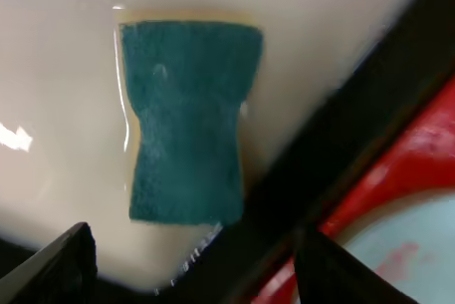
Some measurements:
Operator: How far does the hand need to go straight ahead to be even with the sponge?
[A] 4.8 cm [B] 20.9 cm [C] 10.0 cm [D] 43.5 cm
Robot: A
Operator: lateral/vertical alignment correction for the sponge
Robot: 0.1 cm left, 1.7 cm up
